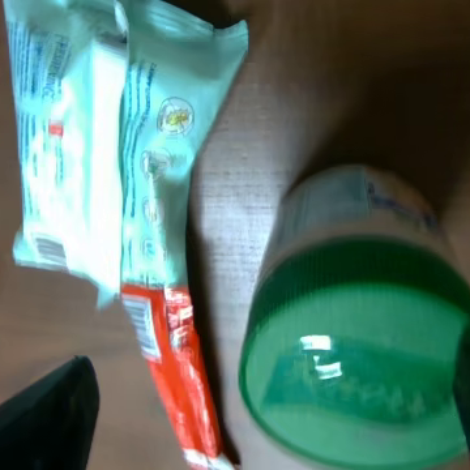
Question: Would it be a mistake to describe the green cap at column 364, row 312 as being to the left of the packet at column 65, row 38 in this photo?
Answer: yes

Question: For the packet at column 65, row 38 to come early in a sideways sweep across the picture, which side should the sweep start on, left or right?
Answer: left

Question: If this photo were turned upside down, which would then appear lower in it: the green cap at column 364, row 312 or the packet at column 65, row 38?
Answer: the packet

